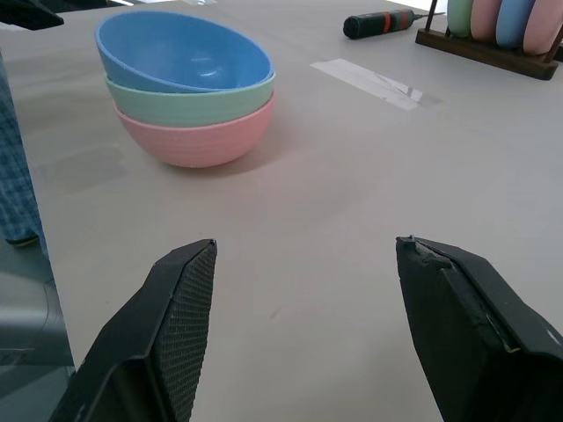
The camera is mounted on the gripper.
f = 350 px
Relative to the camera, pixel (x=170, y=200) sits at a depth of 27 centimeters.
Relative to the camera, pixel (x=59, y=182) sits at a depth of 28 centimeters.
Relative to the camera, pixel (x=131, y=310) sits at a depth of 7 centimeters.
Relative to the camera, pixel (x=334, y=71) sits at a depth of 47 centimeters.
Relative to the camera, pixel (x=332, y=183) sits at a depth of 29 centimeters.
